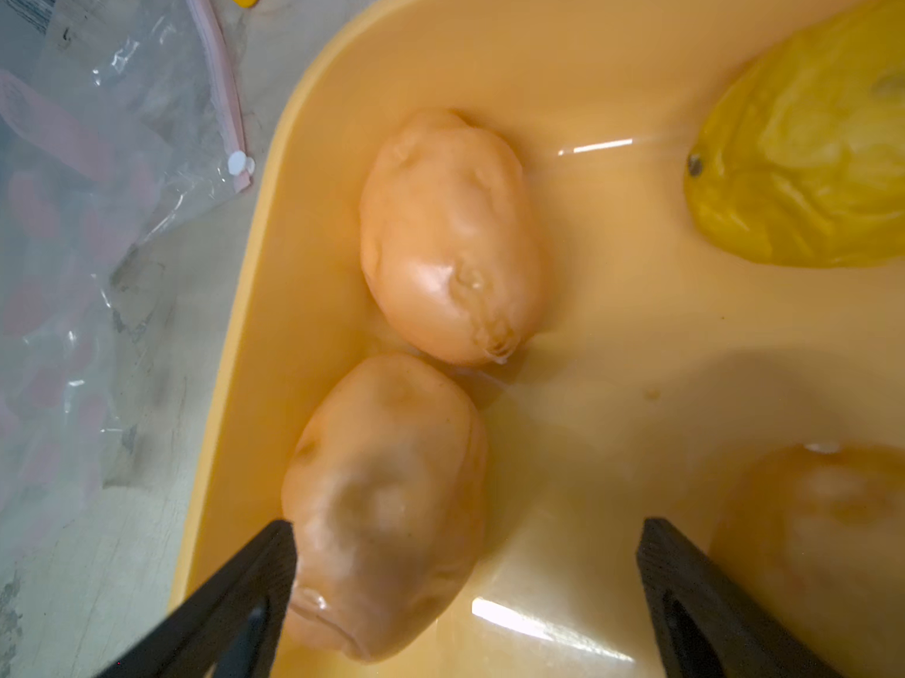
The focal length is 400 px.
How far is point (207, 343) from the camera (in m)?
0.253
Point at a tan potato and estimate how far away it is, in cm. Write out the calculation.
Pixel: (385, 474)
Edges: (282, 505), (485, 509)
Span in the image = √((485 - 282)² + (509 - 505)²) = 203 px
Actual span ≈ 6.4 cm
Depth = focal length · actual span / span in the image = 400 · 6.4 / 203 = 12.6 cm
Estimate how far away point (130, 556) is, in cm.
24.3
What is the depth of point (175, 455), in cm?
24.5
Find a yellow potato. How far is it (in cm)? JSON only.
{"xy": [885, 556], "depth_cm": 6.9}
